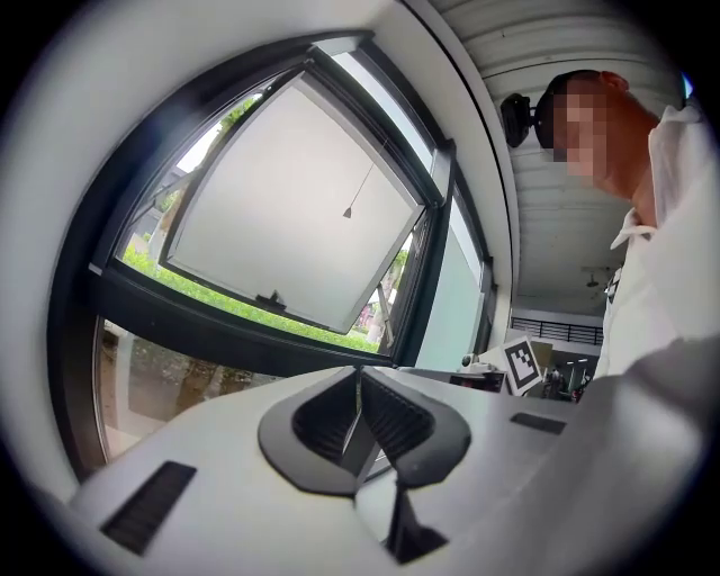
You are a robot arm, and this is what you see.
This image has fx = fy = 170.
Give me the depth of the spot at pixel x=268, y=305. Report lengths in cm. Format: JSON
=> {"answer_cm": 58.6}
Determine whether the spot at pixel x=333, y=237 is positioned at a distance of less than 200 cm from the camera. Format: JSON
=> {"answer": true}
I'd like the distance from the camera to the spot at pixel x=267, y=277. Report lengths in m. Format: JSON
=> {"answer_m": 0.585}
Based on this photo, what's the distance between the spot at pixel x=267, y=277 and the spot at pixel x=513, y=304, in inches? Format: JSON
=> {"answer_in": 195.8}
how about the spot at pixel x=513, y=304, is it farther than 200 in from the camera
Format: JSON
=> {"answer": false}
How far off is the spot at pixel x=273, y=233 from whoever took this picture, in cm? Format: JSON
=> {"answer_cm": 55.0}
